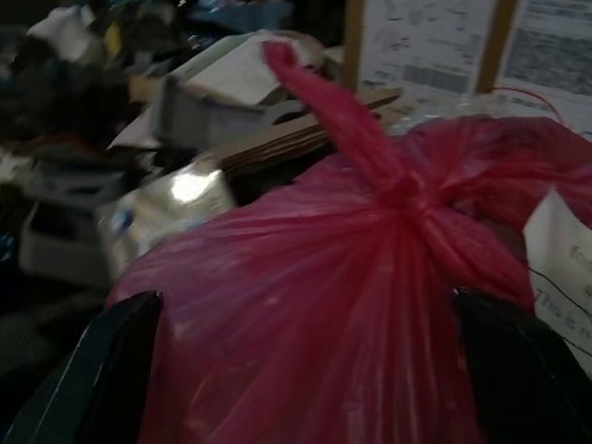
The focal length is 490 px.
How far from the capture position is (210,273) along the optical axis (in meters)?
0.12

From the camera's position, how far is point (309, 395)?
9.7cm

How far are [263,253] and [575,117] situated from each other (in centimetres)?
29.9

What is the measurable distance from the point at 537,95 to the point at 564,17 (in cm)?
4.9

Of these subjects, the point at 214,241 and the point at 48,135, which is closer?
the point at 214,241

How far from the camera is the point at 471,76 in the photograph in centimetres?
36.2

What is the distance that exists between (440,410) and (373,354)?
0.054 feet

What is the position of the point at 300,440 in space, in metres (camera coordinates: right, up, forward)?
(0.001, -0.041, 0.091)

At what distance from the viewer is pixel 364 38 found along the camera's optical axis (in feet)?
1.29

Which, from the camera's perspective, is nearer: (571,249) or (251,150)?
(571,249)

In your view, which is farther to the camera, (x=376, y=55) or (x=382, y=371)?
(x=376, y=55)

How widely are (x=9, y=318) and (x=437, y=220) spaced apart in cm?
20.5

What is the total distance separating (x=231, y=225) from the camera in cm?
13.7

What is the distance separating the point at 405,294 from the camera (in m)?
0.11

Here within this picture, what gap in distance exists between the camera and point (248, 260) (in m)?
0.12

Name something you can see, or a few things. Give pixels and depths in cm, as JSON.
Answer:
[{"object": "bag", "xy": [365, 313], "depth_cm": 10.8}]

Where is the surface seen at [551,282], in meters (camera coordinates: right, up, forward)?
(0.054, -0.013, 0.106)

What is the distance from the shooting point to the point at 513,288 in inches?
4.27
